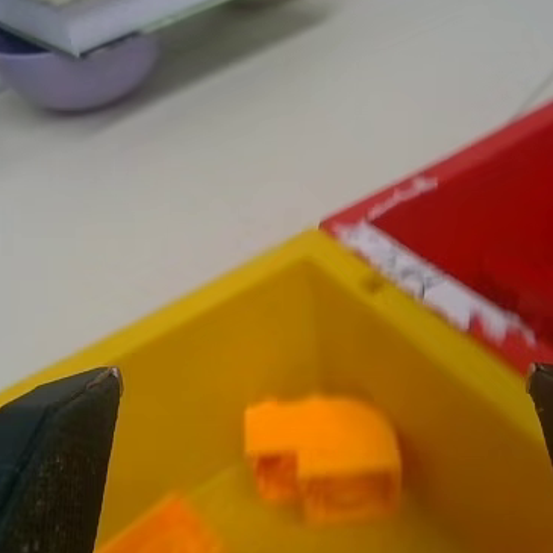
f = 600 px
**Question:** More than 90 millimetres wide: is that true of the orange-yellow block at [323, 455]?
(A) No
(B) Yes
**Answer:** A

